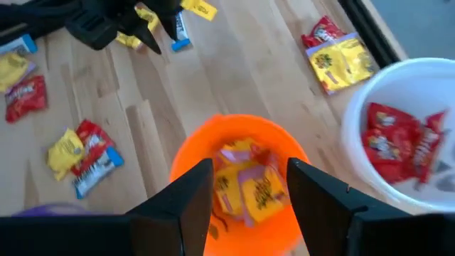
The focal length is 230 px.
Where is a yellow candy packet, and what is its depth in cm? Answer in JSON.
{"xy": [65, 153], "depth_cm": 36.1}
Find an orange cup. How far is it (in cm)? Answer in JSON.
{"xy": [272, 237], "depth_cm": 24.1}
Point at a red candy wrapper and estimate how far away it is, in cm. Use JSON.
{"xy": [25, 98], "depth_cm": 41.5}
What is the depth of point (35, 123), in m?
0.414
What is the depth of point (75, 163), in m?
0.373
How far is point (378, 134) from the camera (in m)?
0.303
